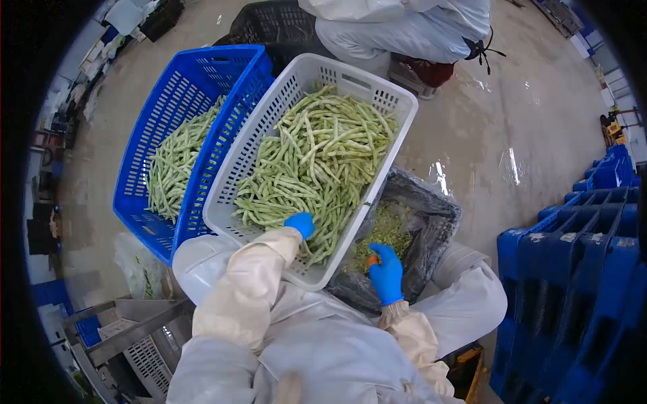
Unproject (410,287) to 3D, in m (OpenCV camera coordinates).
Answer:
(0.217, 0.220, 0.584)

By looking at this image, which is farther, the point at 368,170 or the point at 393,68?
the point at 393,68

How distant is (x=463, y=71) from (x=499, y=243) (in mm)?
813

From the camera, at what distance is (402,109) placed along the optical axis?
525mm

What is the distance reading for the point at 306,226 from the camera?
22.15 inches

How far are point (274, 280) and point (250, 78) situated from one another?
1.660ft

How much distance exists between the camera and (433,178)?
728 millimetres

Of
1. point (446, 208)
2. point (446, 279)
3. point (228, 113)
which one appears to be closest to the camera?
point (228, 113)

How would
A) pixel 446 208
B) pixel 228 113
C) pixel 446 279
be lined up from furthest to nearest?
1. pixel 446 208
2. pixel 446 279
3. pixel 228 113

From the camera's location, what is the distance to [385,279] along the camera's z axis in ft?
1.26

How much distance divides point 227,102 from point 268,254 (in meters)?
0.37

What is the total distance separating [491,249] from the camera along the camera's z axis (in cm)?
68.6

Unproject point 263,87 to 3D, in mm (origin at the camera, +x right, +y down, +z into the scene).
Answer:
(-224, -380, 498)

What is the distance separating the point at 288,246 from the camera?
41.8 cm

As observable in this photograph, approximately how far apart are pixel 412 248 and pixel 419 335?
0.38 m

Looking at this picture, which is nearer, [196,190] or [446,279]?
[196,190]

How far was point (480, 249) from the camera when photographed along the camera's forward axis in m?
0.70

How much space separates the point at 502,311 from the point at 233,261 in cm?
55.3

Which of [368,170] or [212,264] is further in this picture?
[368,170]

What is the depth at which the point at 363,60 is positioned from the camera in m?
0.50

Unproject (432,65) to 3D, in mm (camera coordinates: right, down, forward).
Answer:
(324, -522, 526)

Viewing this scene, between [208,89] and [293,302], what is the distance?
0.92 m

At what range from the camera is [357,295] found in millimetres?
580
